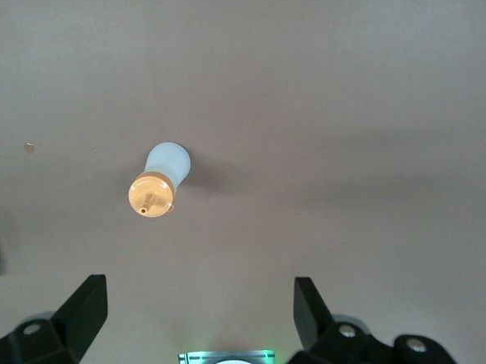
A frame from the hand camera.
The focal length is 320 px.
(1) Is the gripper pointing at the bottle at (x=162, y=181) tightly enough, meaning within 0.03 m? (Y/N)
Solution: N
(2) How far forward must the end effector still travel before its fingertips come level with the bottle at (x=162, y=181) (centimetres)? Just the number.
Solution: 21.1
